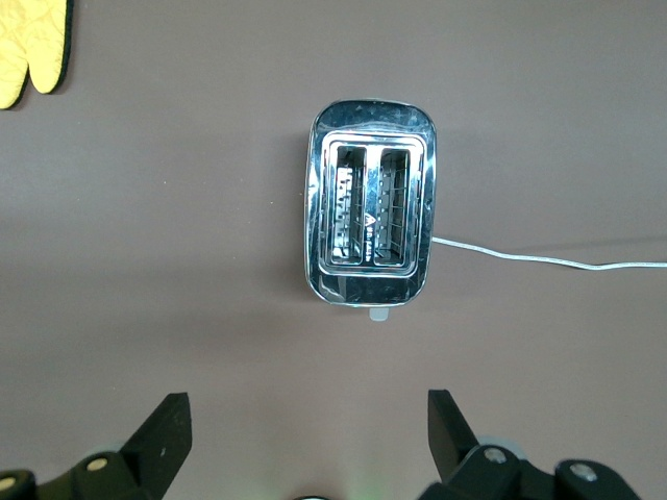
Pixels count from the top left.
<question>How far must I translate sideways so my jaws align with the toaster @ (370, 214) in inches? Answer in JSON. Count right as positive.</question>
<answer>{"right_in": 2.2}</answer>
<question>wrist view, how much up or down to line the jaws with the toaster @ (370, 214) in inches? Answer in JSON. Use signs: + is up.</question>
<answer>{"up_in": 2.6}</answer>
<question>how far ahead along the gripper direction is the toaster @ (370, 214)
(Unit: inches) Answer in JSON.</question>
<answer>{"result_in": 13.0}</answer>
